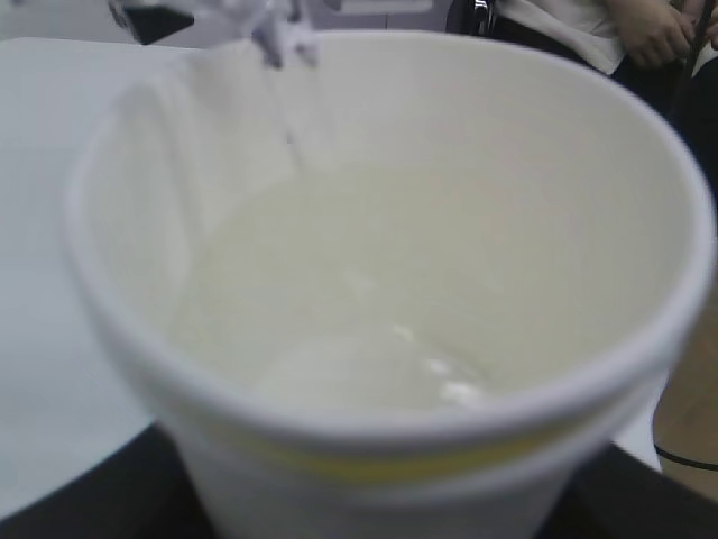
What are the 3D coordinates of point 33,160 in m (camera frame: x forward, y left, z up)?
(0.418, 0.244, 0.069)

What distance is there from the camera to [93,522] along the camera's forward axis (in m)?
0.06

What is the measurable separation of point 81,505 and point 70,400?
8.27 inches

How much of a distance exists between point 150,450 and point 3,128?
18.71 inches

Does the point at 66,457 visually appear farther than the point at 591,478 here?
Yes

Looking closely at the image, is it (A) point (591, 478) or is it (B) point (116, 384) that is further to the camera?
(B) point (116, 384)

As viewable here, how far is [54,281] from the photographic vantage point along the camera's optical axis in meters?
0.31

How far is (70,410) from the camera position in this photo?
246 millimetres

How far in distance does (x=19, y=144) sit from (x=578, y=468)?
0.48 meters

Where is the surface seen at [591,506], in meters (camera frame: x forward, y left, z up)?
(0.066, -0.028, -0.030)

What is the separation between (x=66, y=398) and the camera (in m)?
0.25

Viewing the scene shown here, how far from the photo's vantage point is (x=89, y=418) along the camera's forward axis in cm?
24.4

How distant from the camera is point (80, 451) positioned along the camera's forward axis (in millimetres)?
231

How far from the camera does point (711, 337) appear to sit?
1193mm

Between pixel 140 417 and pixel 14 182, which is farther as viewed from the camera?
pixel 14 182

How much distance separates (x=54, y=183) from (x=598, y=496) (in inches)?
16.29

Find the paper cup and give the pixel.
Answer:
[370,450]

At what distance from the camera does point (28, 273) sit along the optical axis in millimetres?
316
